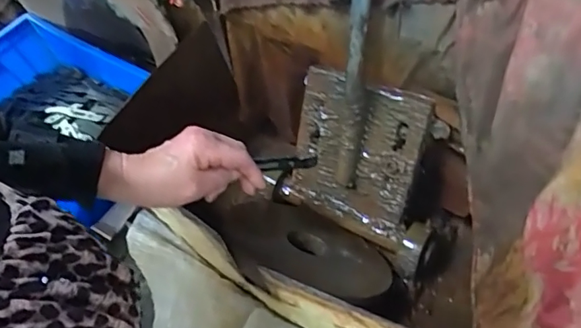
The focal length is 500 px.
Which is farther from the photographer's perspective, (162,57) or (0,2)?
(0,2)

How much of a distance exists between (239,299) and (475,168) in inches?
11.14

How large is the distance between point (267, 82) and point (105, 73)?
1.009 ft

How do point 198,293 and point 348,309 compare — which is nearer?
point 348,309

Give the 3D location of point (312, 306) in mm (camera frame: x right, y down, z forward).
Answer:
(19, 123, 431)

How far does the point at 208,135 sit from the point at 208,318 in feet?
0.692

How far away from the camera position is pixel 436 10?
0.459 metres

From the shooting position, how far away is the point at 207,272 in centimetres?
56.1

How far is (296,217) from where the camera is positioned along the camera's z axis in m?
0.616

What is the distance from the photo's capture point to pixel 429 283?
1.964ft

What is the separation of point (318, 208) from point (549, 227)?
0.286 meters

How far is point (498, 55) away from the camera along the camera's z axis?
0.430m

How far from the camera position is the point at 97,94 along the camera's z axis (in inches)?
32.52

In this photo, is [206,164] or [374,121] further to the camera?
[374,121]

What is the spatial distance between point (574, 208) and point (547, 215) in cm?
2.1

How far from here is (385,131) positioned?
21.73 inches

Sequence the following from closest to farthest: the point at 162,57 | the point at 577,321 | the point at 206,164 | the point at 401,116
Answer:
the point at 577,321 → the point at 206,164 → the point at 401,116 → the point at 162,57

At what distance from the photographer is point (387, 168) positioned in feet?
1.833

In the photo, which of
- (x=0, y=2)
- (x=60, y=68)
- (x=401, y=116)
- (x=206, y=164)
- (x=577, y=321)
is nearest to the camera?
(x=577, y=321)

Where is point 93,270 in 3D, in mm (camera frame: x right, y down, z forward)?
(-92, 49, 232)

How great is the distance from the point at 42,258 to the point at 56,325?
3.2cm

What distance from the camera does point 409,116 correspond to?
52.6 cm

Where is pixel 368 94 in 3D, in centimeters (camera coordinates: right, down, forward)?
(8.5, -7.5, 54.1)
